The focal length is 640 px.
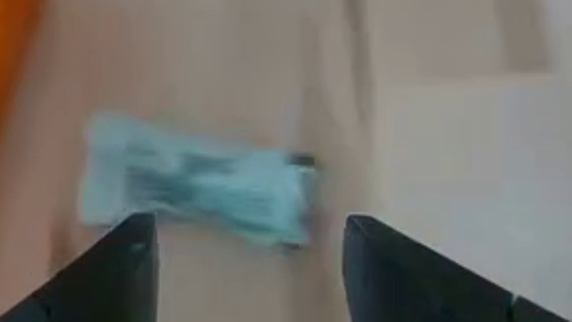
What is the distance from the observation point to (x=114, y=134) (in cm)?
16.5

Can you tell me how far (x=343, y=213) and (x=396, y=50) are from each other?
0.147 feet

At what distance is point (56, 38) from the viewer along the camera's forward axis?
0.185m

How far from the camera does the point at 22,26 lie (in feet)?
0.587

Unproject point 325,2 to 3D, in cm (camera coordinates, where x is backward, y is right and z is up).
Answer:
(-17.6, 1.0, 4.3)

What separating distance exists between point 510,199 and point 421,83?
0.035 meters

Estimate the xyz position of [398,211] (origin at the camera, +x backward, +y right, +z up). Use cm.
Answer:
(-15.9, 2.6, -1.2)

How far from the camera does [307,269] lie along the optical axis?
158 mm

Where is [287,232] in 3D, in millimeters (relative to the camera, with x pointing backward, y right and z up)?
(-155, 0, -17)

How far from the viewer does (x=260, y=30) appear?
0.579 feet

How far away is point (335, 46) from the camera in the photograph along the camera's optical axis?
17.2 cm

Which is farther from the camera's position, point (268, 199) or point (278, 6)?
point (278, 6)

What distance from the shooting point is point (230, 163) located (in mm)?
161

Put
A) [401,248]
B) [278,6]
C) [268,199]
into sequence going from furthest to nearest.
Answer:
[278,6] > [268,199] > [401,248]

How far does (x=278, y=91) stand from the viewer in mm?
171

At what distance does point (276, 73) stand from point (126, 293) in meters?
0.105

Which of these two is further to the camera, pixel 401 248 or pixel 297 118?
pixel 297 118

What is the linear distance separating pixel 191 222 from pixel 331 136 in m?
0.042

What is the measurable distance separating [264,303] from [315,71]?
6.1 cm

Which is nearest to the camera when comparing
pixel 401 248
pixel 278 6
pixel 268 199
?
pixel 401 248

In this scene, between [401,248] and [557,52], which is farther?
[557,52]

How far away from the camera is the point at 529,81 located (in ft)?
0.533
